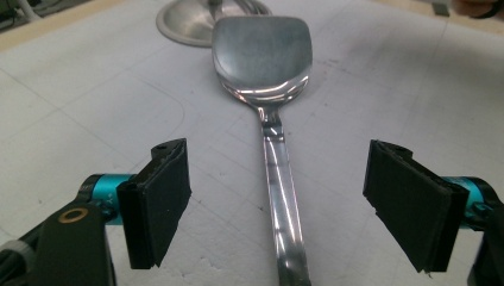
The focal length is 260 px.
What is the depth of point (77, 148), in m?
0.193
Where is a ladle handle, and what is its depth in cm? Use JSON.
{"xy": [289, 244], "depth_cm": 14.8}
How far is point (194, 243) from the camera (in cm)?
15.1
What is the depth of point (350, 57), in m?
0.279
